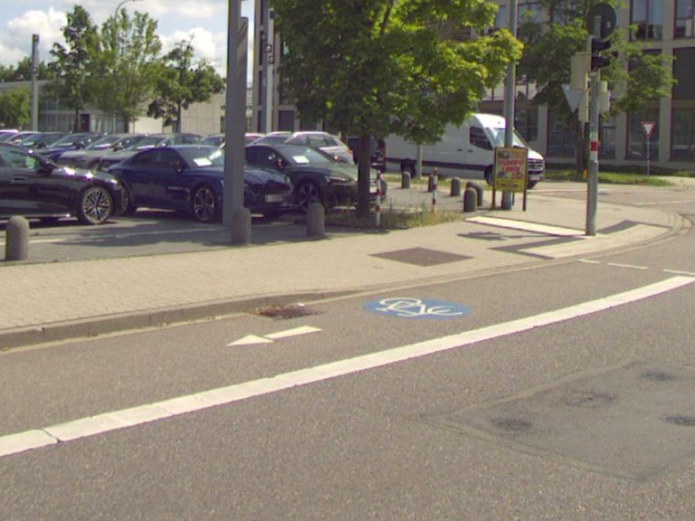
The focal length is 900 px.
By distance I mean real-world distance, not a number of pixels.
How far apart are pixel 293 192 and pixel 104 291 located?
27.4ft

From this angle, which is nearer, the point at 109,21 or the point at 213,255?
the point at 213,255

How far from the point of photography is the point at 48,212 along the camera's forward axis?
14.7 m

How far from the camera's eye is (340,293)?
9221 millimetres

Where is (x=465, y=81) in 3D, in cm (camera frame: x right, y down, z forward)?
(197, -293, 1544)

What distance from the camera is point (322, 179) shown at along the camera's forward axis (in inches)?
692

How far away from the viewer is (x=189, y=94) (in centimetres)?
4193

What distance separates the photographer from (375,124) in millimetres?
14247

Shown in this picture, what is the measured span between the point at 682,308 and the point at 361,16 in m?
6.88

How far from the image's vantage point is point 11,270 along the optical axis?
8.75 m

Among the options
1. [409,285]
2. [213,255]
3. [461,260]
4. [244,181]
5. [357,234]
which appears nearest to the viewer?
[409,285]

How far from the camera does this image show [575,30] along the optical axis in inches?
1729

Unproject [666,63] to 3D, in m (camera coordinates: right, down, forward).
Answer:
(15.53, -9.41, 46.05)

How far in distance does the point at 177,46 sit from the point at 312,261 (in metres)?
35.7

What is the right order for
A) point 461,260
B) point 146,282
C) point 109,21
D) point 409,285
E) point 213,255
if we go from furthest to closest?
1. point 109,21
2. point 461,260
3. point 213,255
4. point 409,285
5. point 146,282

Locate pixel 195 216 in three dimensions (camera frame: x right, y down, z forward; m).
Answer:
(-2.93, -0.78, 17.04)

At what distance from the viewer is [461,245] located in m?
12.8

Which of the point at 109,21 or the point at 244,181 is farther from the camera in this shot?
the point at 109,21

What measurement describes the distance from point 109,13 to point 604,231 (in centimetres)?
2812

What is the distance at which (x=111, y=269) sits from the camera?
9299mm

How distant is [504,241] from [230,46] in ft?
17.1

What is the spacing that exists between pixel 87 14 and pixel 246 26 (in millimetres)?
40605

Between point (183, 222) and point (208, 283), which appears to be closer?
point (208, 283)
